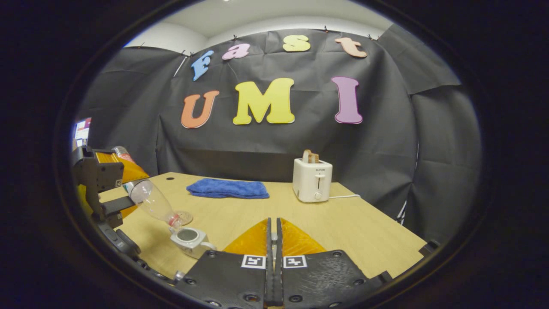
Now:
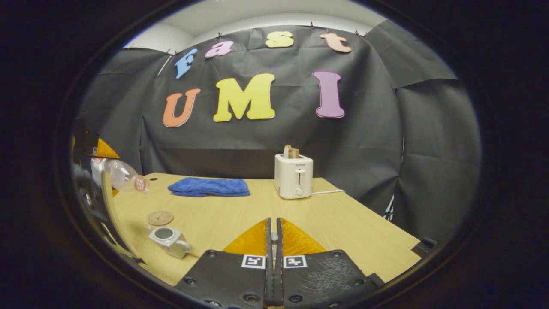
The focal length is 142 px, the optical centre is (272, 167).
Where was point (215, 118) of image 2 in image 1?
[235, 121]
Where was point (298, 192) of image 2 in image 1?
[316, 196]
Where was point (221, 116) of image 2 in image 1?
[240, 119]
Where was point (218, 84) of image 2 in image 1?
[237, 87]
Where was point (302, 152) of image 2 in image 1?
[321, 157]
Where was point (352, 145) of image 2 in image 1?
[369, 151]
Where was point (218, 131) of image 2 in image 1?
[237, 133]
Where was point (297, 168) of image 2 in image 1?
[317, 172]
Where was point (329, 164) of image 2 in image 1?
[346, 169]
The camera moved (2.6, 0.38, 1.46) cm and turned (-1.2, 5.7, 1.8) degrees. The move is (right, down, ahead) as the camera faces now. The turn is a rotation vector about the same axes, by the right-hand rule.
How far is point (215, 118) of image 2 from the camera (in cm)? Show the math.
In image 1: (235, 121)
Lens distortion: too large to triangulate
Depth ≈ 75.6 cm
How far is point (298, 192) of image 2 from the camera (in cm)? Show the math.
In image 1: (316, 196)
Lens distortion: too large to triangulate
Depth ≈ 51.8 cm
